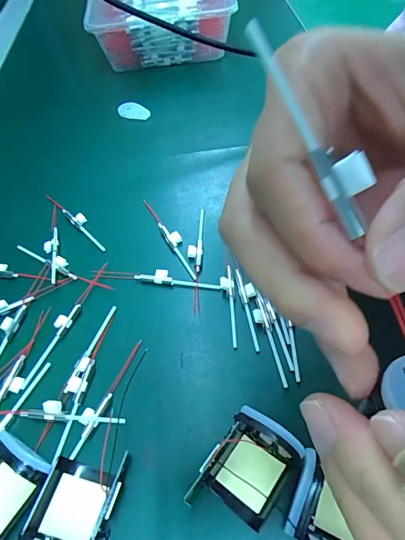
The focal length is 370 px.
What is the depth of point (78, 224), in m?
0.294
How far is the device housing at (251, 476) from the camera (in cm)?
17.9
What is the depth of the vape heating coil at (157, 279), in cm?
25.7
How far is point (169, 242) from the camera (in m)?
0.274
